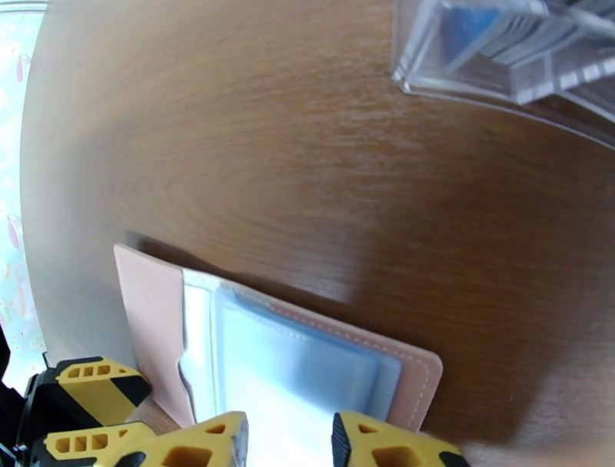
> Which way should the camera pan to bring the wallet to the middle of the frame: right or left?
left
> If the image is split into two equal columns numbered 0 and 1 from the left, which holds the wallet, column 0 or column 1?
column 0
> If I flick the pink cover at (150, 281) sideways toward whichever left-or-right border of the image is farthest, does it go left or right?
right
